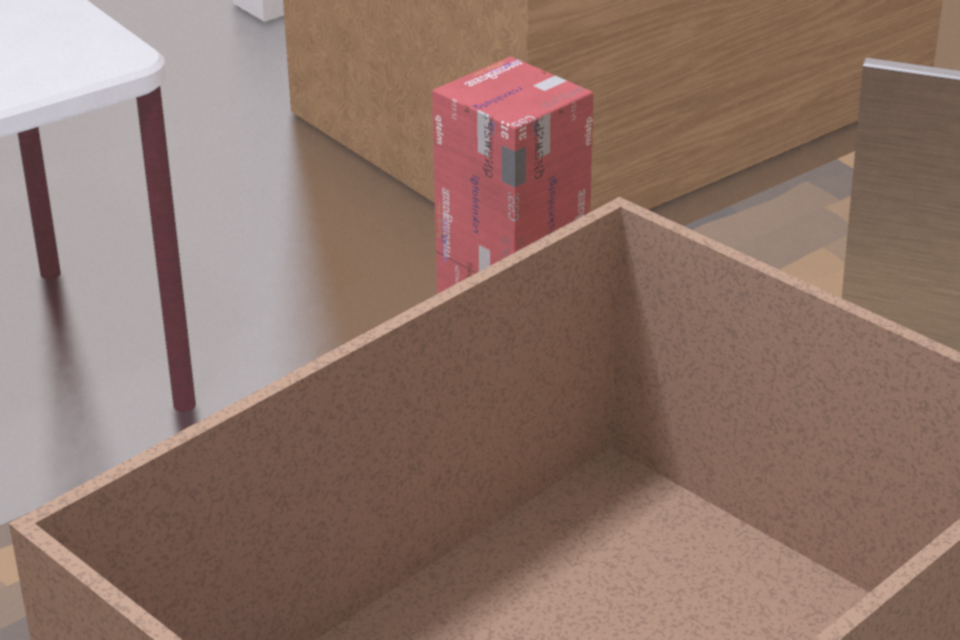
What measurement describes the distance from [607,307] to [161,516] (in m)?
0.313

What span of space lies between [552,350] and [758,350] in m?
0.116

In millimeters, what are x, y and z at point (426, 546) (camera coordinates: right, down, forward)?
(-29, 125, 1029)

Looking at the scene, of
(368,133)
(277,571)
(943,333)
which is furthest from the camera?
(368,133)

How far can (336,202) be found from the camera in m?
2.702

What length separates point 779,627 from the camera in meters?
0.995

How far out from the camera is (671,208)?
2.680 meters

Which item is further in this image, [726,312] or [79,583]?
[726,312]

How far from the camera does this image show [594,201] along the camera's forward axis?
2.589 metres

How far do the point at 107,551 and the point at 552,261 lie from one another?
0.297 meters

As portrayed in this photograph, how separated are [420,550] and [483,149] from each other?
234 mm

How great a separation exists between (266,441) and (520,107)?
28.0 centimetres

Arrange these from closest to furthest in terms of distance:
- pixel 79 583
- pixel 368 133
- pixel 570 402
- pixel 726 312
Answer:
1. pixel 79 583
2. pixel 726 312
3. pixel 570 402
4. pixel 368 133

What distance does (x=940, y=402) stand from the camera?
36.45 inches

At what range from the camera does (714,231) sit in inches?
53.03

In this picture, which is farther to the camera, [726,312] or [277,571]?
[726,312]

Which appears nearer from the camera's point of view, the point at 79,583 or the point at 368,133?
the point at 79,583

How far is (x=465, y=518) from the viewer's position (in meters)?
1.046

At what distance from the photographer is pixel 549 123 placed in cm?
107.2

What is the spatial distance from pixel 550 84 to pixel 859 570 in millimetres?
330

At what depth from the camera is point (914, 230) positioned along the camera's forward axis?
1131 mm

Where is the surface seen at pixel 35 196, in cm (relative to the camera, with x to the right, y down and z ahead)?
(-58.6, -16.3, 246.1)

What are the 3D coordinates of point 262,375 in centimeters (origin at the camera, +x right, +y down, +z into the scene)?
(-27.2, 6.9, 233.8)
